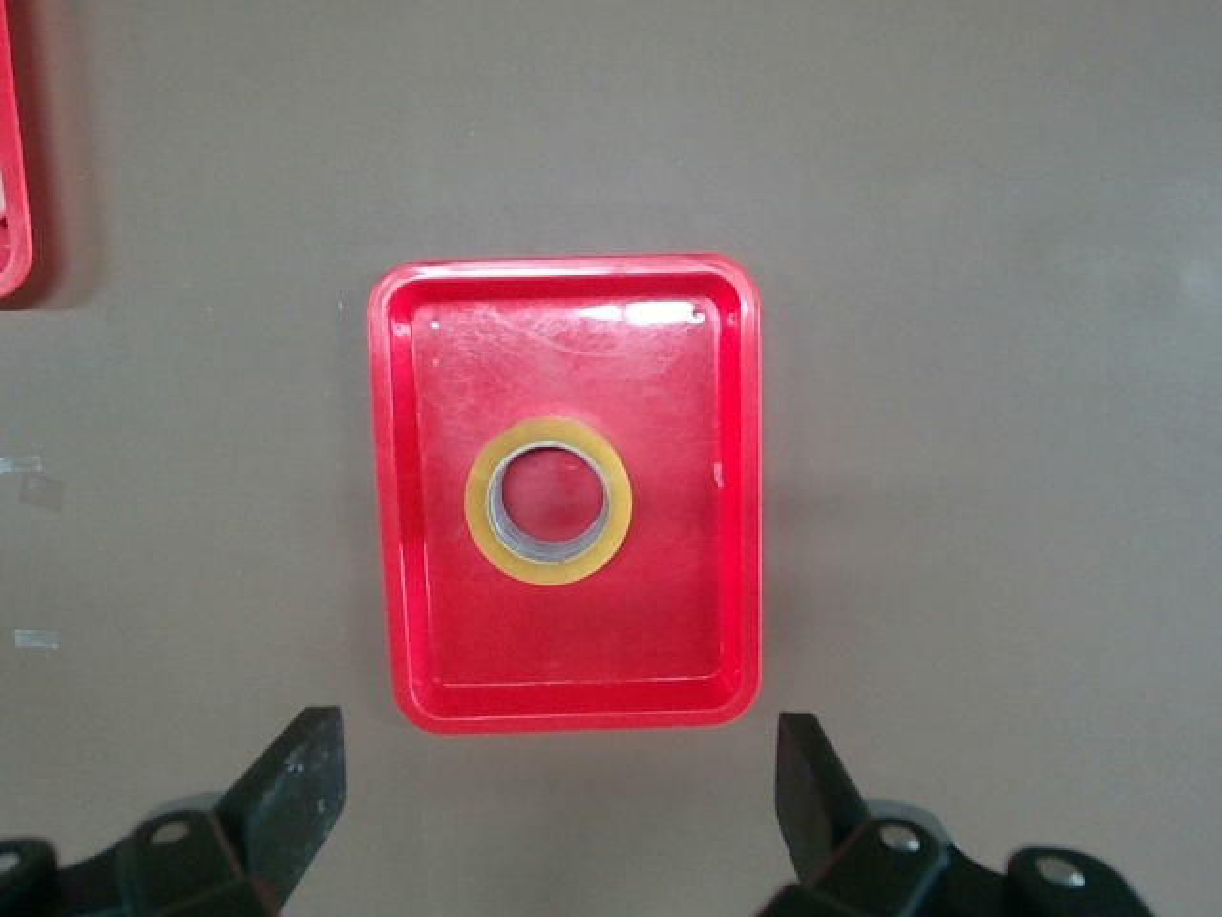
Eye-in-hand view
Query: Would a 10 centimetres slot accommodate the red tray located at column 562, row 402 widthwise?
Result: no
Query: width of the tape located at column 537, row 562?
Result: 11.1 centimetres
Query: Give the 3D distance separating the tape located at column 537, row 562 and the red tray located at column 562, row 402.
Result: 11.8 centimetres
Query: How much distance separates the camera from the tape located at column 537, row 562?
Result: 49.9 centimetres
